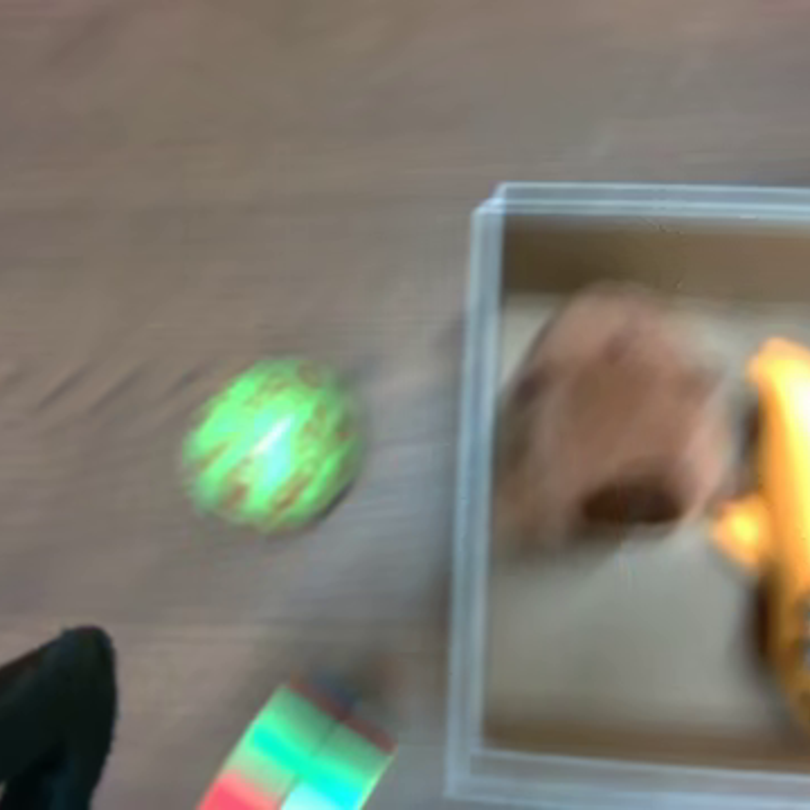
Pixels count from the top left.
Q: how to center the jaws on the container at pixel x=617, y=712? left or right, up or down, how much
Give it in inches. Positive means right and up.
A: 2.4, -7.0
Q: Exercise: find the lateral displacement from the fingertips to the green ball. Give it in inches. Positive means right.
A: -2.9
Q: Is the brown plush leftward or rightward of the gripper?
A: right
